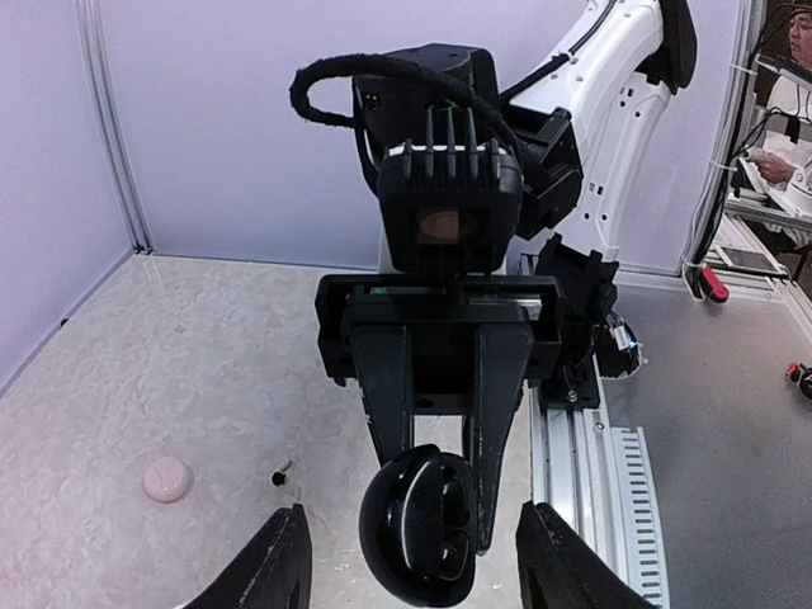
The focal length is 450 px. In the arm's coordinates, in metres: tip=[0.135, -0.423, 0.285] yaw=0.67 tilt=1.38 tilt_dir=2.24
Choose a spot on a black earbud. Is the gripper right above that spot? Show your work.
Black earbud: at (419, 519)
Spot straight below the gripper: (412, 550)
Offset right in the picture ≈ 0.002 m
Offset up in the picture ≈ 0.009 m
Picture right, in the arm's axes = (cos(yaw), sin(yaw)) = (cos(0.67), sin(0.67)) = (0.784, 0.621)
Picture up, in the arm's axes = (-sin(yaw), cos(yaw)) = (-0.621, 0.784)
Move = offset right * picture right + offset up * picture up = 0.002 * (0.784, 0.621) + 0.009 * (-0.621, 0.784) = (-0.004, 0.008) m
Target = tip + move = (0.135, -0.423) + (-0.004, 0.008) = (0.131, -0.415) m
Distance to move = sqrt((-0.004)^2 + 0.008^2) = 0.009 m
Lined up (within 0.02 m)? 0.009 < 0.02, so yes
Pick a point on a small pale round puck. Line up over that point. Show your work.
Small pale round puck: at (168, 478)
Spot straight below the gripper: (412, 550)
Offset right in the picture ≈ -0.236 m
Offset up in the picture ≈ 0.154 m
Picture right, in the arm's axes = (cos(yaw), sin(yaw)) = (cos(0.67), sin(0.67)) = (0.784, 0.621)
Picture up, in the arm's axes = (-sin(yaw), cos(yaw)) = (-0.621, 0.784)
Move = offset right * picture right + offset up * picture up = -0.236 * (0.784, 0.621) + 0.154 * (-0.621, 0.784) = (-0.281, -0.026) m
Target = tip + move = (0.135, -0.423) + (-0.281, -0.026) = (-0.146, -0.449) m
Distance to move = sqrt((-0.281)^2 + (-0.026)^2) = 0.282 m
Lined up before moving (within 0.02 m)? 0.282 >= 0.02, so no
